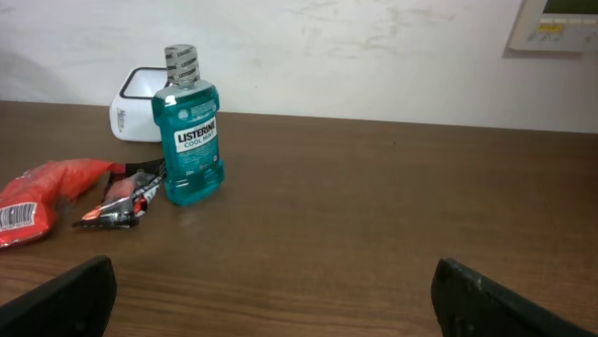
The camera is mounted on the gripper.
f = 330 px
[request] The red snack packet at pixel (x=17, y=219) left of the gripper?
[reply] yes
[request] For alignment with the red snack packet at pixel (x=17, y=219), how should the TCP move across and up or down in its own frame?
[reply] 23.0 centimeters left, 10.4 centimeters down
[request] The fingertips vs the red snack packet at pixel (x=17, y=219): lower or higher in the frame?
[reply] lower
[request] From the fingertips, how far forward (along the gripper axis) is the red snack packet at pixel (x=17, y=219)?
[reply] 16.8 centimeters
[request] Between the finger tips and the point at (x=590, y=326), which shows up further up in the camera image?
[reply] the finger tips
